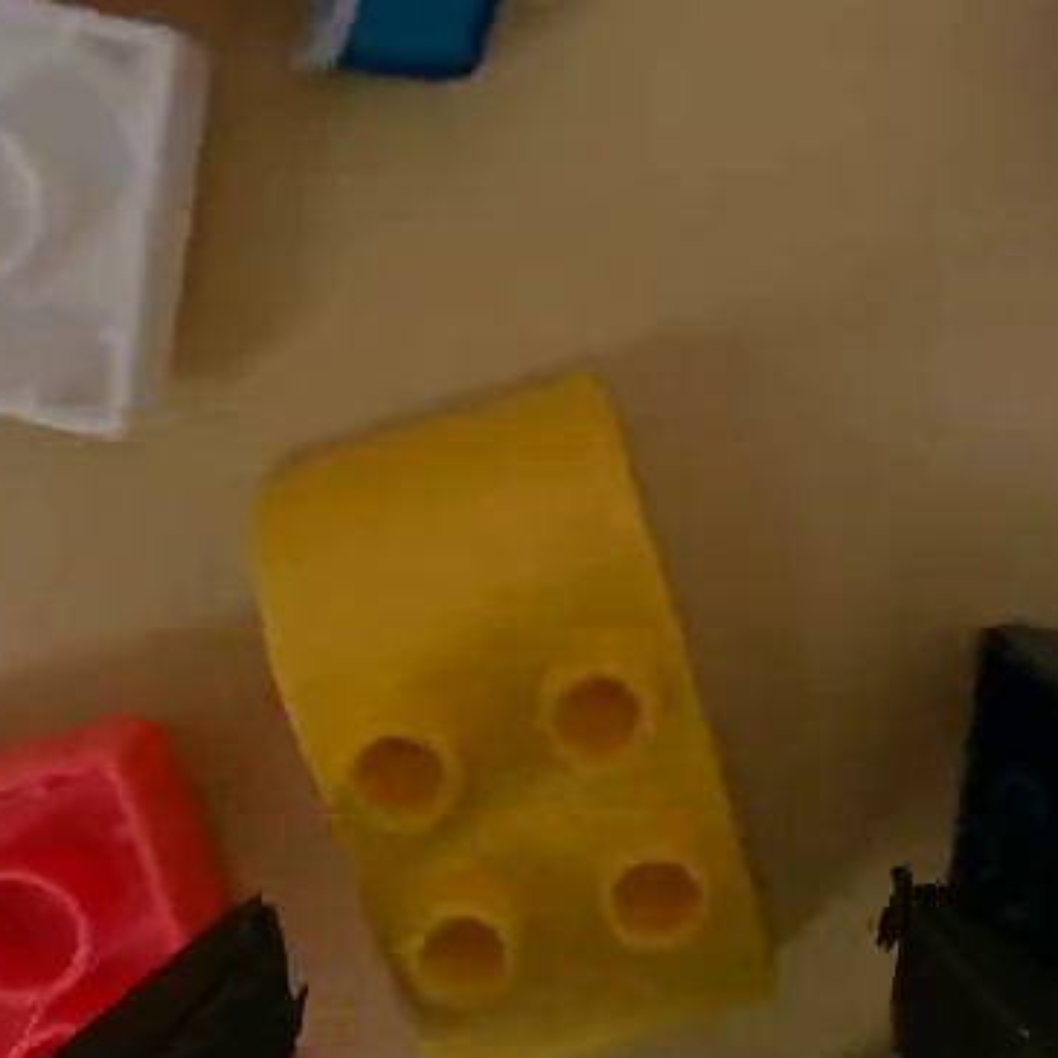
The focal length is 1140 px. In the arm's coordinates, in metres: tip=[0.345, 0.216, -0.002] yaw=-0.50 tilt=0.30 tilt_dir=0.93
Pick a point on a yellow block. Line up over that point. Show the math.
Yellow block: pixel (510, 713)
Going straight down, the gripper lands at: (593, 938)
Error right in the image ≈ -0.007 m
Error up in the image ≈ 0.020 m
Image right, in the arm's axes = (cos(yaw), sin(yaw)) = (cos(-0.50), sin(-0.50)) = (0.878, -0.479)
Image up, in the arm's axes = (-sin(yaw), cos(yaw)) = (0.479, 0.878)
Move = error right × image right + error up × image up = -0.007 × (0.878, -0.479) + 0.020 × (0.479, 0.878) = (0.003, 0.021) m
Target = tip + move = (0.345, 0.216) + (0.003, 0.021) = (0.348, 0.237) m
Length of the move = √(0.003² + 0.021²) = 0.021 m
Already lined up (within 0.02 m)? 0.021 ≥ 0.02, so no
